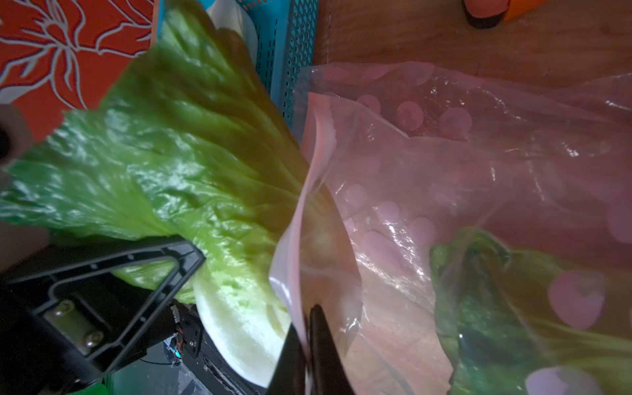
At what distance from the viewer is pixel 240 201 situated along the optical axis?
0.323ft

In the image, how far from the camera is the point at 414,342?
9.70 inches

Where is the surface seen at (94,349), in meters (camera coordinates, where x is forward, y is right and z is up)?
(0.116, -0.113, -0.077)

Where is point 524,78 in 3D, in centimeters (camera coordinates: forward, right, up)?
(20.0, 19.5, 9.6)

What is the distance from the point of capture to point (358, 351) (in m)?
0.272

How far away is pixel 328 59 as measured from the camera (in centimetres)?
30.6

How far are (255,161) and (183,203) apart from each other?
0.036 m

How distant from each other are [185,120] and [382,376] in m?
0.320

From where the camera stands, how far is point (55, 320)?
0.108m

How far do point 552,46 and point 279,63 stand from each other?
9.76 inches

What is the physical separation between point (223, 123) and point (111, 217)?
0.072 metres

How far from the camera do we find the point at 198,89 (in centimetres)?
8.4

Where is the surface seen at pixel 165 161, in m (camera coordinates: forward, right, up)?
(0.088, -0.057, 0.012)

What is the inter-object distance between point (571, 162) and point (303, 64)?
0.923 feet

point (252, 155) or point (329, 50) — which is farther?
point (329, 50)

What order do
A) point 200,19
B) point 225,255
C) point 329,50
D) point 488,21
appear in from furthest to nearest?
1. point 329,50
2. point 488,21
3. point 225,255
4. point 200,19

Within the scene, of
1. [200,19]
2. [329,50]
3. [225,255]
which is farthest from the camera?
[329,50]

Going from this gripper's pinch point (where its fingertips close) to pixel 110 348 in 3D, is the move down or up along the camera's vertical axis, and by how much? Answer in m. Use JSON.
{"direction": "down", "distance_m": 0.029}

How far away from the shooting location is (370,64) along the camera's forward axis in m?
0.274

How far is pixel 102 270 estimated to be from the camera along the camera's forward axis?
0.113m

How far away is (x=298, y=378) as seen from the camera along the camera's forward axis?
62mm

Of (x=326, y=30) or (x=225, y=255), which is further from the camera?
(x=326, y=30)

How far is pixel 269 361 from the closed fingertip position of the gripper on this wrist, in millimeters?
40

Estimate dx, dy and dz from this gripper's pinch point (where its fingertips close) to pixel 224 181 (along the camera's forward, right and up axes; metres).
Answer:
(0.001, -0.037, 0.055)

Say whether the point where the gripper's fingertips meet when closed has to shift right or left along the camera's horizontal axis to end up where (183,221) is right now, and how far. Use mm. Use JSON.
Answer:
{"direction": "left", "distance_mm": 58}

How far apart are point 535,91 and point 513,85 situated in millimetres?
17

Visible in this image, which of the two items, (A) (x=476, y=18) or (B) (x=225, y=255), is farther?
(A) (x=476, y=18)
